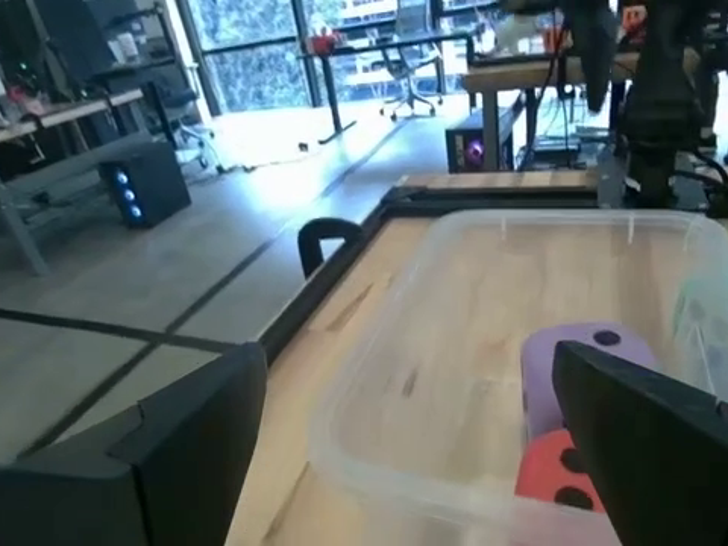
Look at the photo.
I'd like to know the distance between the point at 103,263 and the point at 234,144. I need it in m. About 2.3 m
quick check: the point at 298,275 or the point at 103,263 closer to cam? The point at 298,275
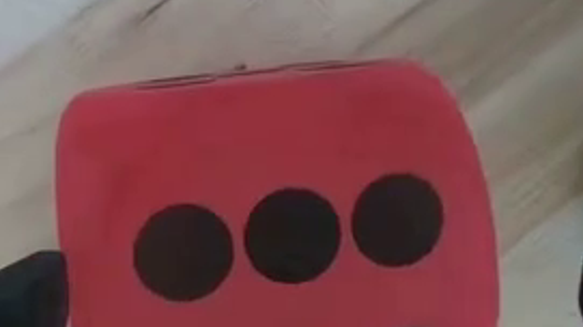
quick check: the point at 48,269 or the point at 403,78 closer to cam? The point at 48,269
